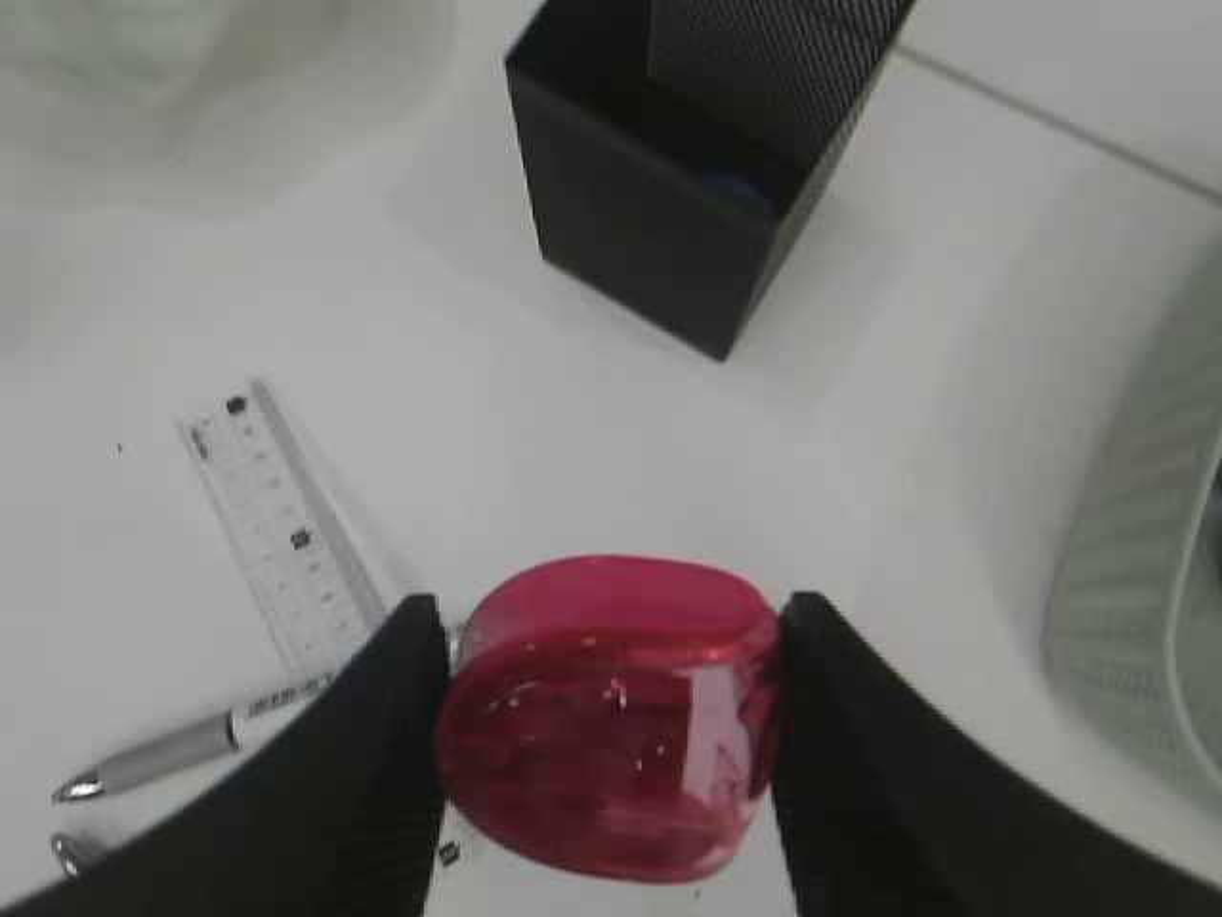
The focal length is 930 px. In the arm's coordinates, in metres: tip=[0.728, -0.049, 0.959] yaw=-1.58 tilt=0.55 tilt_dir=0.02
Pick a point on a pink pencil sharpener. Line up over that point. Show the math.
Pink pencil sharpener: at (613, 711)
Where the gripper would land: (606, 618)
Offset right in the image ≈ 0.000 m
Offset up in the image ≈ -0.008 m
Image right, in the arm's axes = (cos(yaw), sin(yaw)) = (cos(-1.58), sin(-1.58)) = (-0.009, -1.000)
Image up, in the arm's axes = (-sin(yaw), cos(yaw)) = (1.000, -0.009)
Move = offset right × image right + offset up × image up = 0.000 × (-0.009, -1.000) + (-0.008) × (1.000, -0.009) = (-0.008, 0.000) m
Goal = tip + move = (0.728, -0.049) + (-0.008, 0.000) = (0.720, -0.049) m
Distance to move = √((-0.008)² + 0.000²) = 0.008 m
Lined up to begin with (within 0.02 m)? 0.008 < 0.02, so yes
